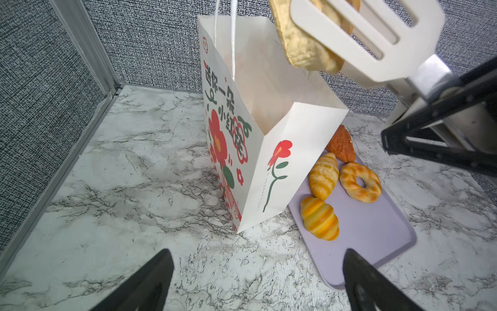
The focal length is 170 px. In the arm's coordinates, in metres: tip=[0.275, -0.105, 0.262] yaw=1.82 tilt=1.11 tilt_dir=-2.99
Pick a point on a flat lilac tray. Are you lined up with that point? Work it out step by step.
Flat lilac tray: at (376, 234)
Going straight down, the gripper lands at: (227, 286)
Gap right in the image: about 0.324 m
Gap up in the image: about 0.088 m
Image right, in the arm's axes = (cos(yaw), sin(yaw)) = (cos(1.82), sin(1.82)) = (-0.247, 0.969)
Image up, in the arm's axes = (-sin(yaw), cos(yaw)) = (-0.969, -0.247)
Move = gap right * image right + gap up * image up = 0.324 * (-0.247, 0.969) + 0.088 * (-0.969, -0.247) = (-0.165, 0.292) m
Goal = tip + move = (0.275, -0.105) + (-0.165, 0.292) = (0.110, 0.187) m
Length of the move = sqrt((-0.165)^2 + 0.292^2) = 0.335 m
Lined up (within 0.02 m)? 0.335 >= 0.02, so no
